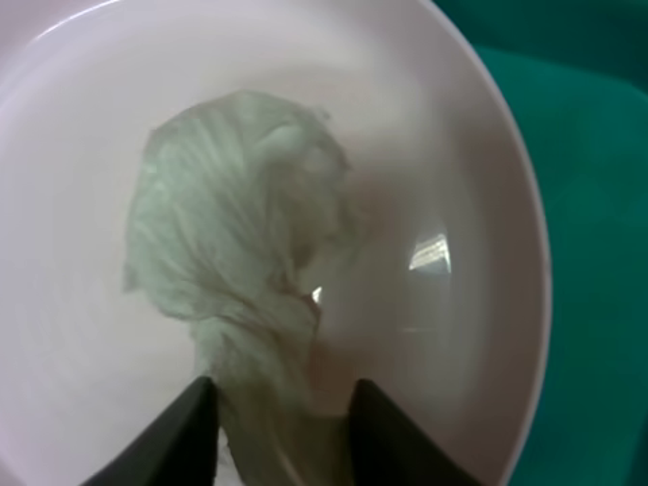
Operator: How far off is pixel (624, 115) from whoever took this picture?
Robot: 11 centimeters
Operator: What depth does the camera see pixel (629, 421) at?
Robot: 11 centimeters
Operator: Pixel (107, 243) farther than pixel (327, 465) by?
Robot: 3 centimeters
